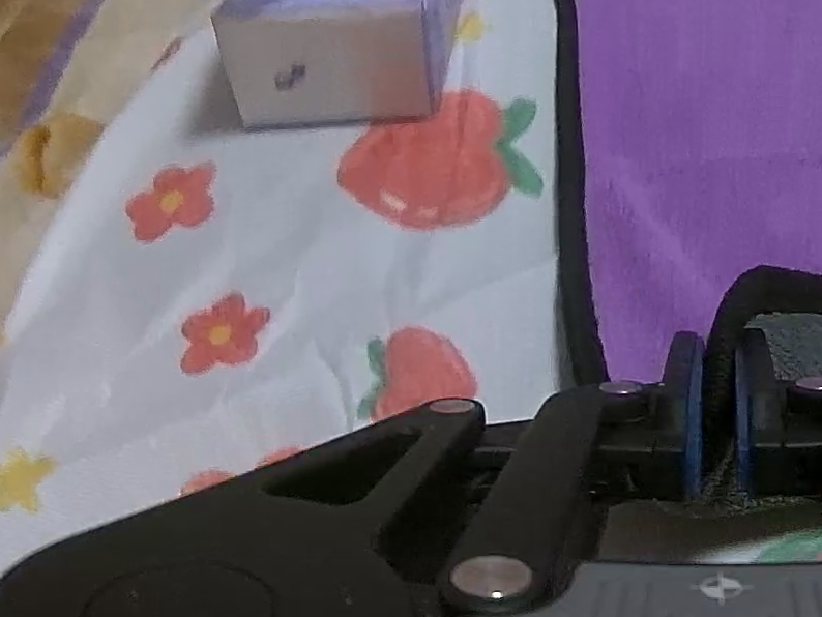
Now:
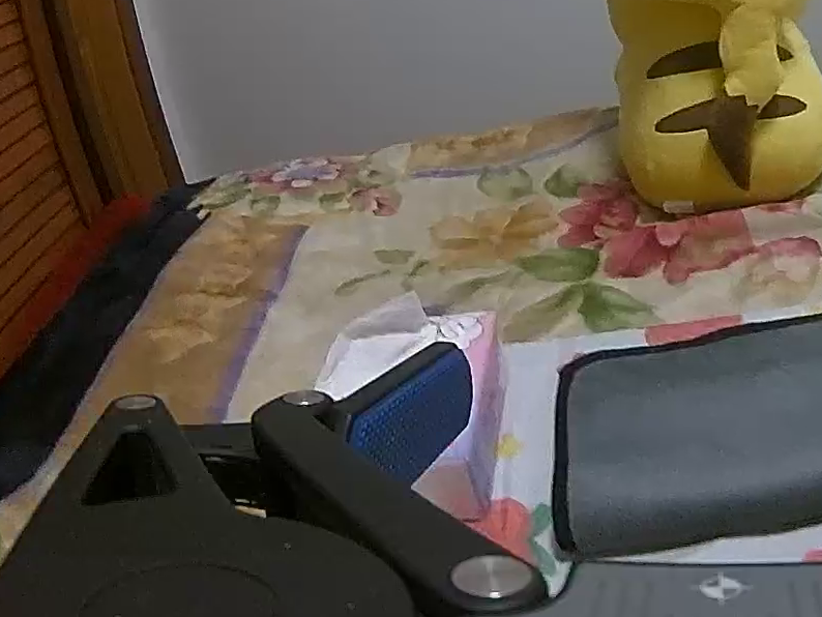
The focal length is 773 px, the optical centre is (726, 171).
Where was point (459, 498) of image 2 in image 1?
[399, 74]
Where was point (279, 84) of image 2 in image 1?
out of view
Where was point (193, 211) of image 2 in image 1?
out of view
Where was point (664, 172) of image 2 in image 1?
out of view
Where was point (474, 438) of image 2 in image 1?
out of view
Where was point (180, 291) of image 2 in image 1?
out of view
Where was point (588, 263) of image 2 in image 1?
out of view
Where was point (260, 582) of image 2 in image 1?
on the gripper
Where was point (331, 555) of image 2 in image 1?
on the gripper
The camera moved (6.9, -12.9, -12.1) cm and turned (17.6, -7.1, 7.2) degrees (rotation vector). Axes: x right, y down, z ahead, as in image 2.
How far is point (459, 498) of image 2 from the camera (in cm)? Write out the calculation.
Match in image 1: (399, 74)
Lens distortion: too large to triangulate
Depth ≈ 40.7 cm
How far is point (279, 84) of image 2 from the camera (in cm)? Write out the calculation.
Match in image 1: out of view, so can't triangulate
Depth ≈ 163.9 cm
